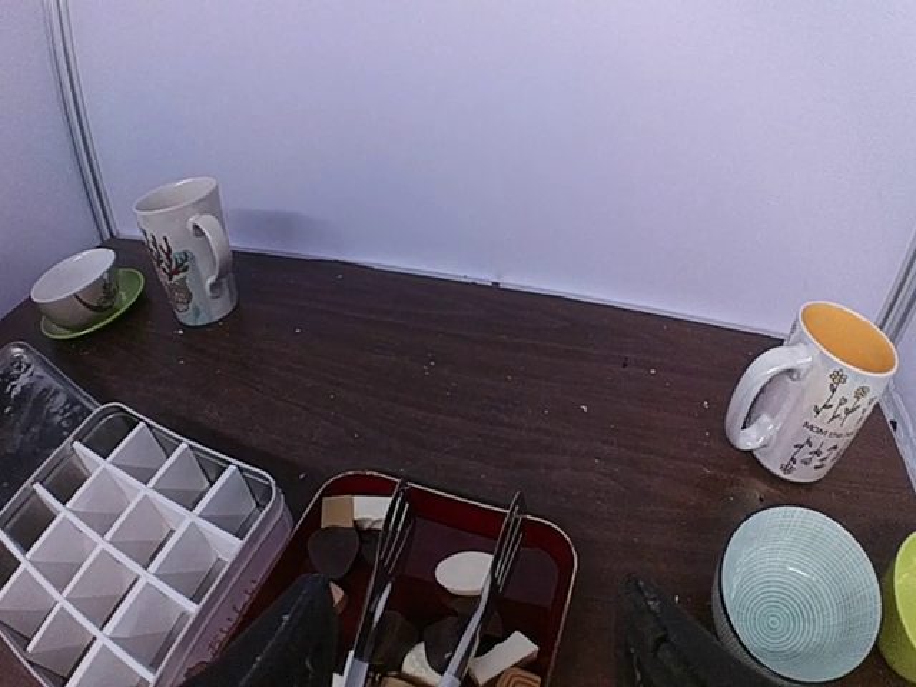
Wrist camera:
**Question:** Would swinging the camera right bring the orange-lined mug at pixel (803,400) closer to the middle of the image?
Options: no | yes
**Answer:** yes

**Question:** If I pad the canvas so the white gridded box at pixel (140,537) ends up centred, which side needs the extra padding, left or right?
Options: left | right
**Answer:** left

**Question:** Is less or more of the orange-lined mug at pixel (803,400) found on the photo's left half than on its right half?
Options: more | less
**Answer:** less

